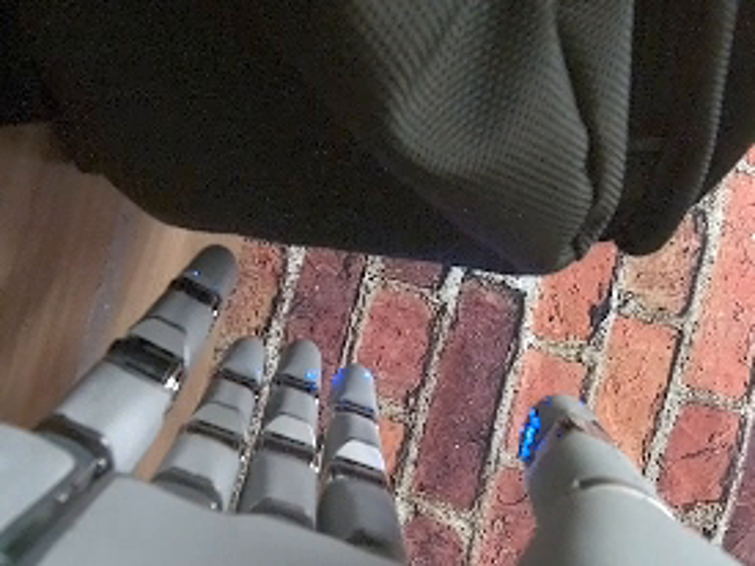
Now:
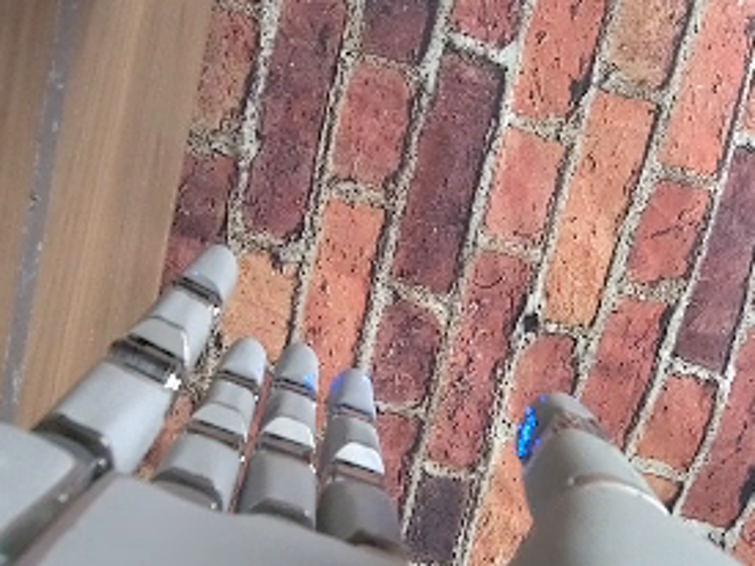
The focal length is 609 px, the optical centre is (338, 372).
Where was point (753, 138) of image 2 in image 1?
out of view
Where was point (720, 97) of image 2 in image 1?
[743, 324]
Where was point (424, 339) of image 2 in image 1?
[445, 558]
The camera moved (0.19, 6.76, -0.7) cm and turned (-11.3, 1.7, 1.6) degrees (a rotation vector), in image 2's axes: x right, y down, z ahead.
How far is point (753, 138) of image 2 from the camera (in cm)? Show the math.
Same point in image 1: out of view, so can't triangulate
Depth ≈ 54.6 cm
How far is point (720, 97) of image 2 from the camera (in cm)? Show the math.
Same point in image 1: (743, 324)
Lens distortion: small, but non-square pixels can throw off triangulation
Depth ≈ 52.9 cm
